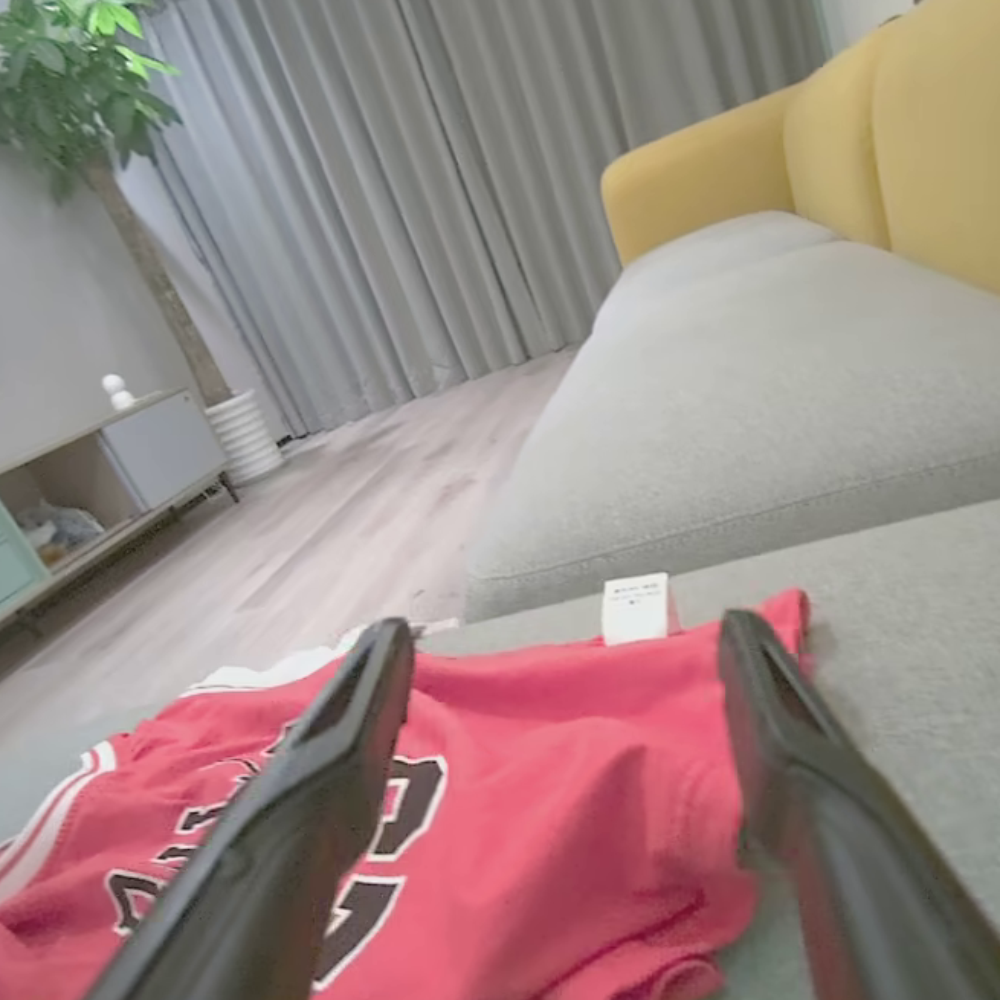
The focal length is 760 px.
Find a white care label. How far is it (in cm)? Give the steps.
Location: (638, 605)
Edge pixels: (602, 614), (674, 603)
Apparent size = √((674 − 602)² + (614 − 603)²) = 73 px
Physical size ≈ 2.8 cm
Distance = focal length × physical size / apparent size = 760 × 2.8 / 73 = 29.2 cm
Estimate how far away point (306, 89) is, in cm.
325.6
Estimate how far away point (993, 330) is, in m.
0.632
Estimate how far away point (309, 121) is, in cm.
332.0
